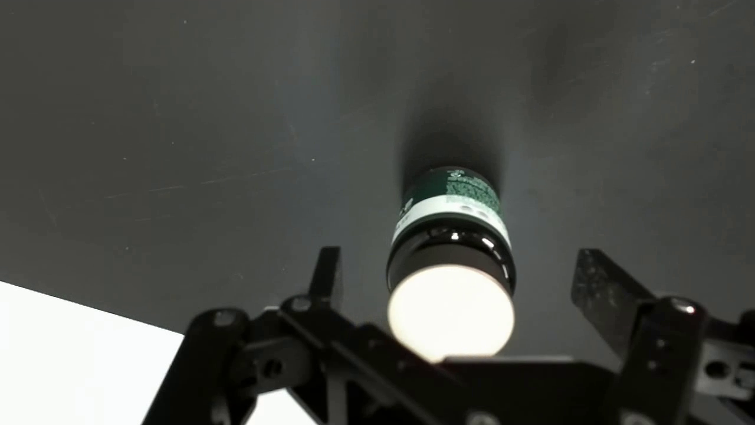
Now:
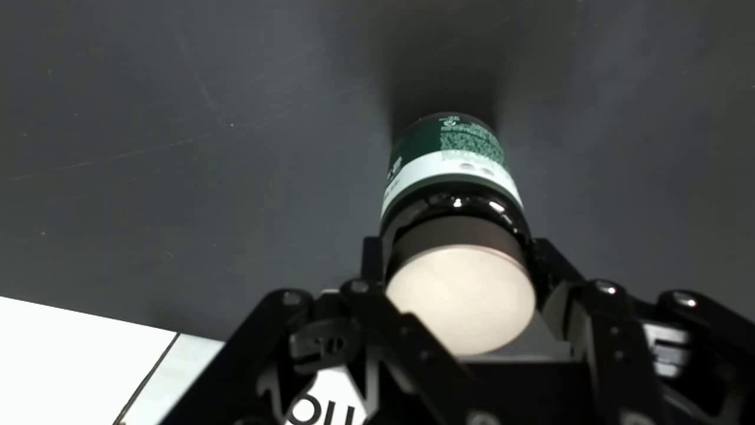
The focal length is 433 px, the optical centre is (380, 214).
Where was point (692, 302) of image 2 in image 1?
on the gripper
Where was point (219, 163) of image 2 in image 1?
[294, 194]
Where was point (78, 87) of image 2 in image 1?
[177, 120]
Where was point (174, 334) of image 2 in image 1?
hidden
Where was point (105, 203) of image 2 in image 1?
[185, 225]
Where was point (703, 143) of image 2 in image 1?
out of view
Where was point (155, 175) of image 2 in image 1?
[234, 202]
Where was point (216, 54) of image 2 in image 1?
[305, 97]
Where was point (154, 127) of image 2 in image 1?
[240, 159]
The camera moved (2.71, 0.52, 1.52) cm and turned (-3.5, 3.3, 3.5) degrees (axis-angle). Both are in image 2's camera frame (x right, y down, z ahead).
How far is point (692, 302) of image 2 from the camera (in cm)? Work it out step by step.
Match in image 1: it moves with the camera, so can't triangulate
Depth ≈ 11.4 cm
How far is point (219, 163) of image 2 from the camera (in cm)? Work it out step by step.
Match in image 1: (294, 194)
Lens distortion: small
Corrected for the turn = (294, 194) rotated by (3.5, -3.3, -3.5) degrees = (265, 173)
Disparity in x = 265 − 219 = 46 px
Pixels from centre = 265 − 380 = -115 px
Depth = (focal length × move right − pixels from centre × move ahead) ÷ disparity = (433 × 2.71 − (-115) × 1.52) ÷ 46 = (1173.43 − (-174.8)) ÷ 46 = 1348.23 ÷ 46 = 29.3 cm
